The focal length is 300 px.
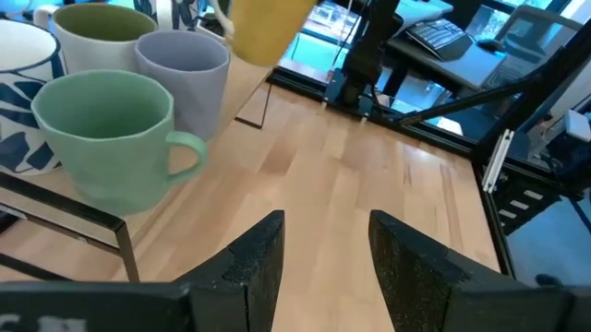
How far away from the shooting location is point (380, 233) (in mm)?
92

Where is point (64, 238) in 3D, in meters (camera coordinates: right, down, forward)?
(-0.299, 0.089, 0.378)

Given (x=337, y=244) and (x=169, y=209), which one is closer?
(x=169, y=209)

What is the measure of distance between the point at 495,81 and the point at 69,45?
1.37 metres

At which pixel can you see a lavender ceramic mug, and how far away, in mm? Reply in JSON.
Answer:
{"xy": [186, 77], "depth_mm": 280}

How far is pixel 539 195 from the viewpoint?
785 mm

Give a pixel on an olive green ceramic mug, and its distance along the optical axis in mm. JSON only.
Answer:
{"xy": [102, 32], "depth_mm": 334}

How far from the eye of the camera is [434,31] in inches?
47.28

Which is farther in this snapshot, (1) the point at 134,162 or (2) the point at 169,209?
(2) the point at 169,209

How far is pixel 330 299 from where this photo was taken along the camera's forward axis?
16.40 inches

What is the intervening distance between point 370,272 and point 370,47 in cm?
46.9

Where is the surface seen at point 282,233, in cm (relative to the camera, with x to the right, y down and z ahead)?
(-0.5, 2.0, 9.2)

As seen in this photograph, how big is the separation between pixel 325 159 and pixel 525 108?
0.47 metres

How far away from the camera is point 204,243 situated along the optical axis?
42.5 centimetres

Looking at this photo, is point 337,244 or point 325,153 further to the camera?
point 325,153

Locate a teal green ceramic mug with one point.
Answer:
(106, 134)

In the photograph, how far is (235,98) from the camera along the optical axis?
437 millimetres

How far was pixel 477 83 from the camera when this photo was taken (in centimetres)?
102.4

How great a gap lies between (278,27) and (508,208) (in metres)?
0.83

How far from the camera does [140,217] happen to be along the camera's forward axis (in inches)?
10.47
